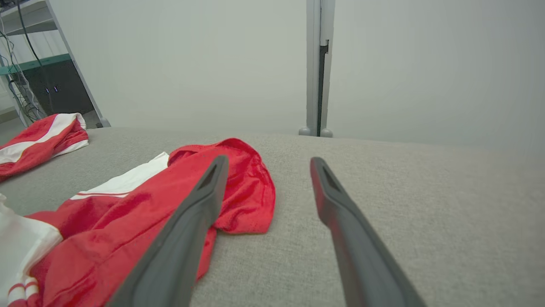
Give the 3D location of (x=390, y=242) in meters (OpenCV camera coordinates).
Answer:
(0.108, 0.084, 0.186)

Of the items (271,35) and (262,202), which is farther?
(271,35)

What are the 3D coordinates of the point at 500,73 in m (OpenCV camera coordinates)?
(0.530, -0.180, 0.453)

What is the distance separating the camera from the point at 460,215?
0.677ft

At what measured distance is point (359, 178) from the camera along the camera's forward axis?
0.265 m

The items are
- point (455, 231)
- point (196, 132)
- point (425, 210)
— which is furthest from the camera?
point (196, 132)

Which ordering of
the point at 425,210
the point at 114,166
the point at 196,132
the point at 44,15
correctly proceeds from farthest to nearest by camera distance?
1. the point at 44,15
2. the point at 196,132
3. the point at 114,166
4. the point at 425,210

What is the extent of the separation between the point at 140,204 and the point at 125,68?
0.820 metres

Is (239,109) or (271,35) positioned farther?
(239,109)

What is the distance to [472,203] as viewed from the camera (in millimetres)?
219

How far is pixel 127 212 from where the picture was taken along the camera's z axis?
0.183m

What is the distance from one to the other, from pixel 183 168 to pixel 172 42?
624 mm

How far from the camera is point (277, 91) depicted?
642 millimetres

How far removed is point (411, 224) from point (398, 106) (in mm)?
458

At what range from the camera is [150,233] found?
15.9 centimetres

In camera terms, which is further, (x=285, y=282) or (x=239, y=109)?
(x=239, y=109)

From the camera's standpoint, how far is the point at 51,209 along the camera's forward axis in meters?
0.259

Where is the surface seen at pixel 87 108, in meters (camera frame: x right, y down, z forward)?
(-1.593, -0.365, 1.747)

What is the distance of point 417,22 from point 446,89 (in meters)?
0.180

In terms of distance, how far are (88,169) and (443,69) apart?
77.0 centimetres

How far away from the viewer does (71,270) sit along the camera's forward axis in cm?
14.8

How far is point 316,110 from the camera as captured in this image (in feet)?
2.112

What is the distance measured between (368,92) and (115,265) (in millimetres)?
616
